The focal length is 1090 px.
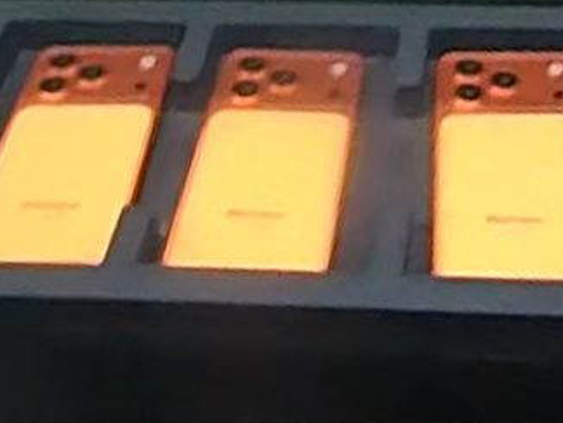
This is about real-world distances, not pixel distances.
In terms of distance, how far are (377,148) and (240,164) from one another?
0.068 meters

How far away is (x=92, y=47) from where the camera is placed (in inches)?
24.23

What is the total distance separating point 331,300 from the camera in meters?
0.466

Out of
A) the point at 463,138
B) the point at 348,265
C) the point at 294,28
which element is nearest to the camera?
the point at 348,265

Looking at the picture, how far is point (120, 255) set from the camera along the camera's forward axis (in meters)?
0.491

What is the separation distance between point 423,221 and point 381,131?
0.067 meters

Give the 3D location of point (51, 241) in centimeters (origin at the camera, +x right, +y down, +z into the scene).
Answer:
(-10.3, 1.4, 50.8)

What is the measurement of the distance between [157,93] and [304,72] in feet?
0.256

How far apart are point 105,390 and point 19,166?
0.118m

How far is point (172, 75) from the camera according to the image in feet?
1.946

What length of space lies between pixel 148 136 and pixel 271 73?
0.074 m

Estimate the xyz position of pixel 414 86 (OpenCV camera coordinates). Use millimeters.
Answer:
(68, -64, 558)

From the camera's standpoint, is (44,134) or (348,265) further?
(44,134)

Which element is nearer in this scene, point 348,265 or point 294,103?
point 348,265

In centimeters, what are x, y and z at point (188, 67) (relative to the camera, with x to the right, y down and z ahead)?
(-4.9, -7.7, 59.5)

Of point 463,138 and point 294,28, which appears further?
point 294,28

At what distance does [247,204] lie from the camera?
0.517 m

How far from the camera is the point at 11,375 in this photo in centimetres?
54.8

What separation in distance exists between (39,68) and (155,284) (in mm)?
181

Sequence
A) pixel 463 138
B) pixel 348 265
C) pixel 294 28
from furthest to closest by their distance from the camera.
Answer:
pixel 294 28, pixel 463 138, pixel 348 265

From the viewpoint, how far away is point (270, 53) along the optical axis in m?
0.593

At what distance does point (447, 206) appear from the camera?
0.500 meters

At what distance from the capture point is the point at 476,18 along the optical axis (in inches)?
23.09
